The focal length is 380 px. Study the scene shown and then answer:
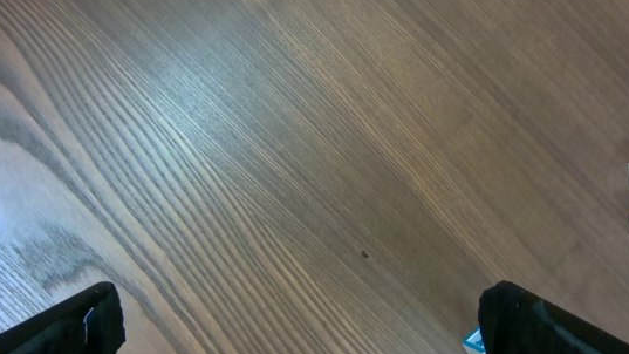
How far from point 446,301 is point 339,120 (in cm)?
18.8

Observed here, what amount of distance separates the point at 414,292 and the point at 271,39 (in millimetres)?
258

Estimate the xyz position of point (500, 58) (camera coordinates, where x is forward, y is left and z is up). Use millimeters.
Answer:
(393, -193, 124)

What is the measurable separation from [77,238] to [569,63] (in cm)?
50.5

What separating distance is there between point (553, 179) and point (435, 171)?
5.20 inches

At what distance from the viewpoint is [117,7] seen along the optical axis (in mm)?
313

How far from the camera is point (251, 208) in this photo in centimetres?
31.4

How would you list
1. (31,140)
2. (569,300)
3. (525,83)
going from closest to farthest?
(31,140) < (569,300) < (525,83)

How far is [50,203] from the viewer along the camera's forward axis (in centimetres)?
28.2

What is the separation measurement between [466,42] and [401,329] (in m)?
0.286

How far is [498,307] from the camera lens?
0.094m

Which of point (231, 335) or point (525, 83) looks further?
point (525, 83)

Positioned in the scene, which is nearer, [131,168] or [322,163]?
[131,168]

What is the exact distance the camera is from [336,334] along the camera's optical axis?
0.315 metres

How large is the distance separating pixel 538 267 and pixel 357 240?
0.600 feet

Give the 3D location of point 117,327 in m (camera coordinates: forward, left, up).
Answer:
(0.095, 0.049, -0.038)

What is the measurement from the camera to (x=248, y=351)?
29.8 cm

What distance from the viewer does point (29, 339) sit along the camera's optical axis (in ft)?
0.214

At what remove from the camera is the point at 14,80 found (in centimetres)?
28.8

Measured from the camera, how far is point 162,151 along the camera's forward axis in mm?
305

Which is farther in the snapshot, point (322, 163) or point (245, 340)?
point (322, 163)

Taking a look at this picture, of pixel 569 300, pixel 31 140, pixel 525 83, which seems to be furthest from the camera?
pixel 525 83

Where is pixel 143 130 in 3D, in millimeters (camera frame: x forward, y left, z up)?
(304, 139, 38)
